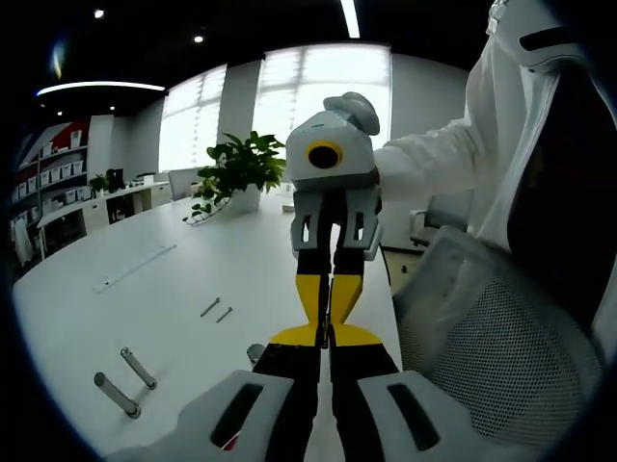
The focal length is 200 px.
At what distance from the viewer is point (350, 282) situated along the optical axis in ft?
0.478

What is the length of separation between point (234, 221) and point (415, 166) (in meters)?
0.653

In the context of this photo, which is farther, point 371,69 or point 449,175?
point 371,69

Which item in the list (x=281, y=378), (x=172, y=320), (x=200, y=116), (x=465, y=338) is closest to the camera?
(x=281, y=378)

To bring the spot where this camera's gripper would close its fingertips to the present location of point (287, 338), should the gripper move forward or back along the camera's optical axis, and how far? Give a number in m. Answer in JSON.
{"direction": "back", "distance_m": 0.023}

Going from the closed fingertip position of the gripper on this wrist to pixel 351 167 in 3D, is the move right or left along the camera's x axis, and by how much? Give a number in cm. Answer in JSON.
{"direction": "right", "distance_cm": 2.0}

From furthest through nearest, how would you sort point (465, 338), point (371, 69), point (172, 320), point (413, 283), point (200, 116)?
1. point (200, 116)
2. point (371, 69)
3. point (413, 283)
4. point (172, 320)
5. point (465, 338)

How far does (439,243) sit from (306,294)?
25.4 cm

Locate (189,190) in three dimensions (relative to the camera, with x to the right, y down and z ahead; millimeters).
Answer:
(-1131, -384, 1441)

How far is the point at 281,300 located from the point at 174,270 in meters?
0.262

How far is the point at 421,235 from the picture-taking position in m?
1.660

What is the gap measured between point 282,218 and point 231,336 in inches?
22.96

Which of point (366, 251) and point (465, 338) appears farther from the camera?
point (465, 338)

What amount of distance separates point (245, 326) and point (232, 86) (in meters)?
3.289

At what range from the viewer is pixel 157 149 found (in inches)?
113.19

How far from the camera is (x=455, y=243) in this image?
271 mm

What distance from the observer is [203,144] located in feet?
8.817

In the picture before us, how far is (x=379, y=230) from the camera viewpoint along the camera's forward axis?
0.538 feet

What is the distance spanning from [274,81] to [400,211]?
2.412 m

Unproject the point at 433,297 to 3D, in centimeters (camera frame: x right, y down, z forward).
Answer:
(17.6, 10.0, 28.1)

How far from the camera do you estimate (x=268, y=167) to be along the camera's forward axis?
0.828 metres

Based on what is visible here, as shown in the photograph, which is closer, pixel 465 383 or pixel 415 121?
pixel 465 383

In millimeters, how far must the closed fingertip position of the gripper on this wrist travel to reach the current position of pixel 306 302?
37

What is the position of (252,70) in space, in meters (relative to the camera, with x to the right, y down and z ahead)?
(-1.013, -2.367, 2.096)

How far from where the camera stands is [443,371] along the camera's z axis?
193 mm

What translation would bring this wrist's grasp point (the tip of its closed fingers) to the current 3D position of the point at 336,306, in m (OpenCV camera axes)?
(0.007, -0.007, 0.025)

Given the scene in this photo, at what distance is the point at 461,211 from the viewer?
1739mm
